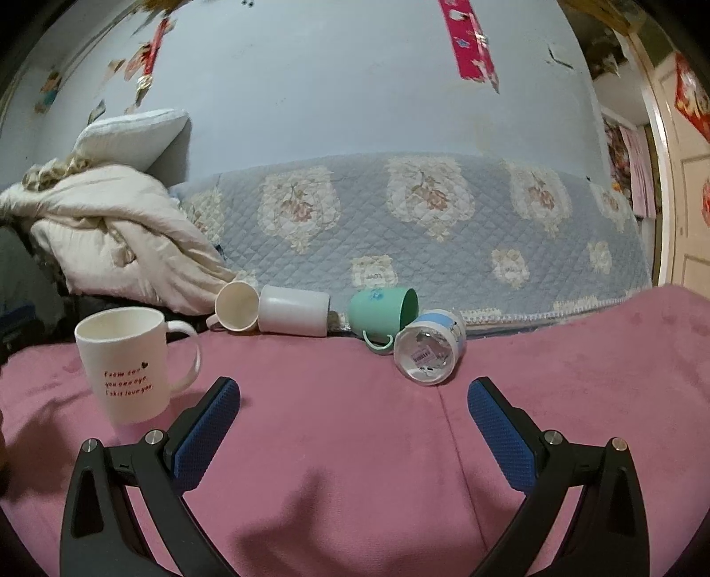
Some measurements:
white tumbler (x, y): x=295, y=316
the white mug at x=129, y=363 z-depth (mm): 129
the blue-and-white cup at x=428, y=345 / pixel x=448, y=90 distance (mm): 683
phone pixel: no phone visible
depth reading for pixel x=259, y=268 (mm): 578
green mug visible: yes
